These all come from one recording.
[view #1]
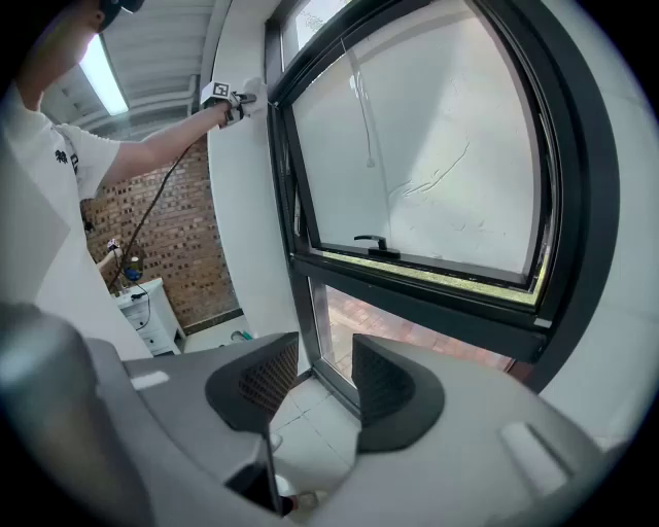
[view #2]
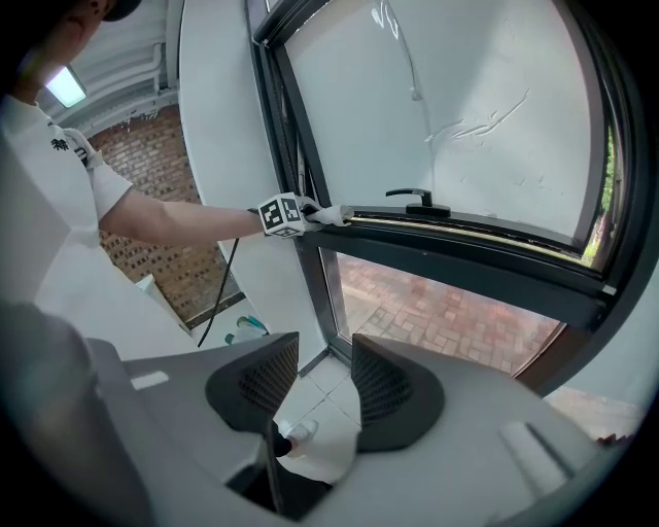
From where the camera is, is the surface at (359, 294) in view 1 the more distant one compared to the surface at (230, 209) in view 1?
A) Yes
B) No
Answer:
B
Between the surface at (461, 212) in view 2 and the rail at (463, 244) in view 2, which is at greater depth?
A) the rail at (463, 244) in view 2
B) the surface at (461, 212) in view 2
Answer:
B
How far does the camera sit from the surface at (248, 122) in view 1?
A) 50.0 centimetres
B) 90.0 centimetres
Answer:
A
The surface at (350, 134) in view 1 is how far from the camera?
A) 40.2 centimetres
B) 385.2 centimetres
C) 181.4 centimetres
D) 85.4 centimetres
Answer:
A
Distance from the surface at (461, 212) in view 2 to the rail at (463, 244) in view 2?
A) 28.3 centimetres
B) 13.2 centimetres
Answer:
B
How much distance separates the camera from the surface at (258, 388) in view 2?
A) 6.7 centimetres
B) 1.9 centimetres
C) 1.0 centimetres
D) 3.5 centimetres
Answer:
A
